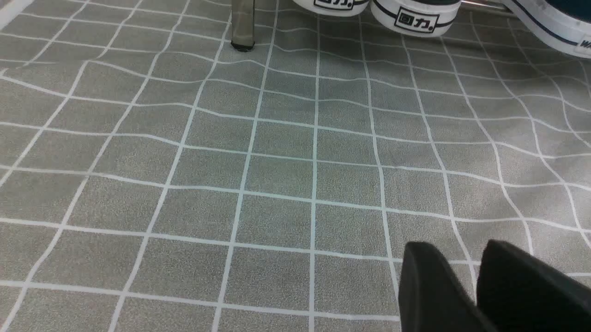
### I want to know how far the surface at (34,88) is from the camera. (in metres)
0.278 meters

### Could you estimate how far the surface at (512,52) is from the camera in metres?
0.441 meters

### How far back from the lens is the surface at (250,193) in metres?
0.245 meters

